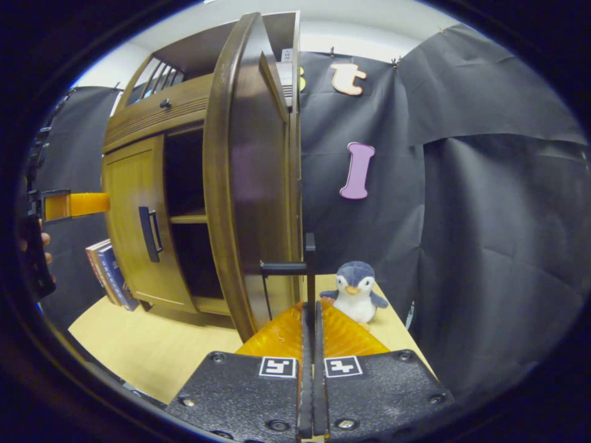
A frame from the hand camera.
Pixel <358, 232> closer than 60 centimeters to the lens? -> No.
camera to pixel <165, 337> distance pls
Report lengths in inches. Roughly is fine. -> 16 inches.
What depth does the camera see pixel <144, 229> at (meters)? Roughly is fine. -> 0.36 meters.
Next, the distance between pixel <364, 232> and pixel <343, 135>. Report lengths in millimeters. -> 578 millimeters.
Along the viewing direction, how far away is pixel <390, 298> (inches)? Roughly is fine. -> 40 inches.
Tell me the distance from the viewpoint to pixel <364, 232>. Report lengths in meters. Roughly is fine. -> 0.99 meters.
